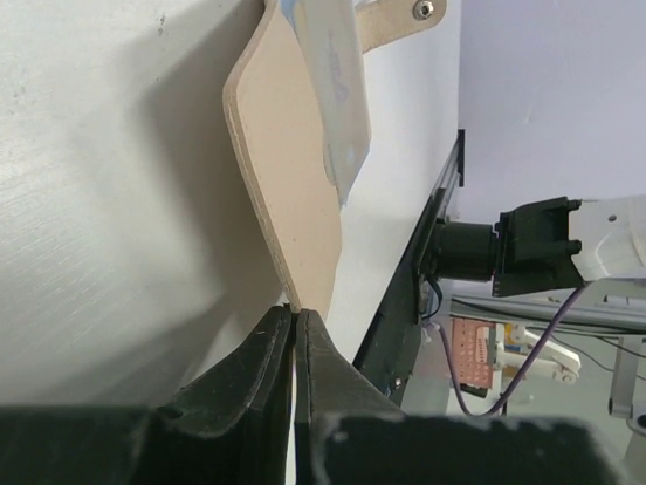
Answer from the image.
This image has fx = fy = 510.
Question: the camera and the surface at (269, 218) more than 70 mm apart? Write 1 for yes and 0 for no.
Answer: 1

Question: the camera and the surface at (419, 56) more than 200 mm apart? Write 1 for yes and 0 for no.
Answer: 1

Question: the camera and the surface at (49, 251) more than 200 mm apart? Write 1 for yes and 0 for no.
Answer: 0

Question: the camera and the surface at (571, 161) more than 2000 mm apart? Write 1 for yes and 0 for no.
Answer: 0

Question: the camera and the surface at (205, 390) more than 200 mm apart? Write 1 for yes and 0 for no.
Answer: 0

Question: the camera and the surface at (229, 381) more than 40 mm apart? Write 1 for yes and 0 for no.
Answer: 1

